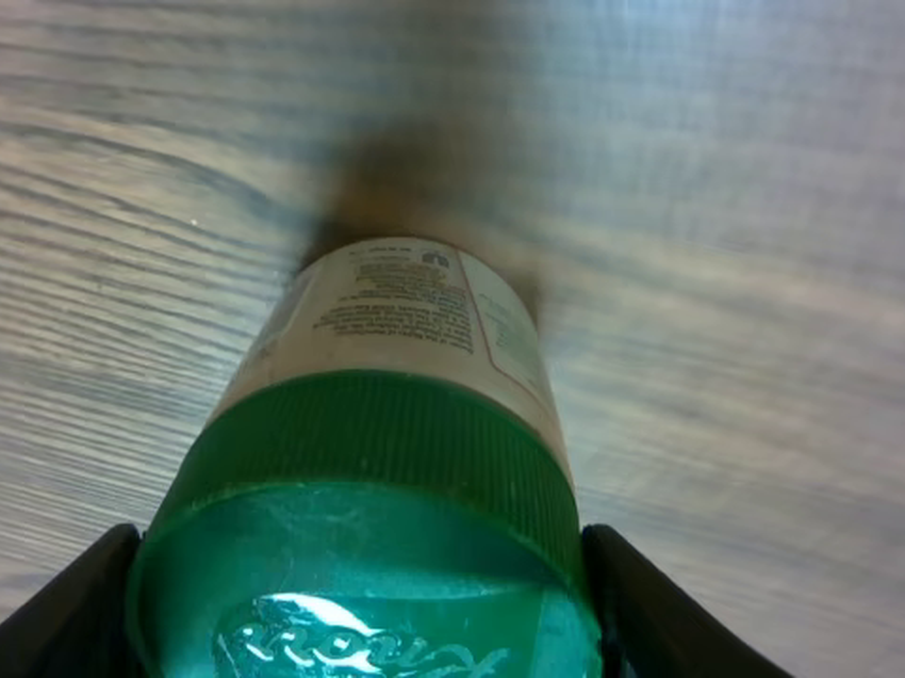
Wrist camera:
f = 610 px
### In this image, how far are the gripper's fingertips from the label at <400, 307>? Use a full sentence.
Distance from the claw tips to the label at <400, 307> is estimated at 40 mm.

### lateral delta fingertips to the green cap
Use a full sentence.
The horizontal offset in the image from the tool tip to the green cap is 2 mm left.

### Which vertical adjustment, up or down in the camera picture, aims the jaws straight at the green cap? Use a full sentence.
To be aimed dead at the green cap, I should move in my camera view up.

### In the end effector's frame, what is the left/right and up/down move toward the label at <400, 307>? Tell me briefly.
Move 3 mm right and 33 mm up.

